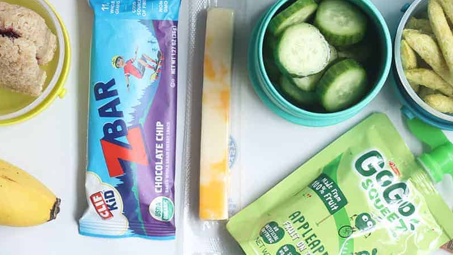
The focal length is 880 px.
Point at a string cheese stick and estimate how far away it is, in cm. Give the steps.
Location: (215, 115)
Edge pixels: (212, 219), (220, 8)
Span in pixels = √((220 - 212)² + (219 - 8)²) = 211 px
Real span ≈ 12.2 cm
Distance from the camera = focal length · real span / span in pixels = 880 · 12.2 / 211 = 50.9 cm
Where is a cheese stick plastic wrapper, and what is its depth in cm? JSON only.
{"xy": [214, 121], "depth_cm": 50.8}
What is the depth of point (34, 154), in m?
0.51
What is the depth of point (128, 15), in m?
0.51
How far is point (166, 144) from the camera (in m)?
0.51
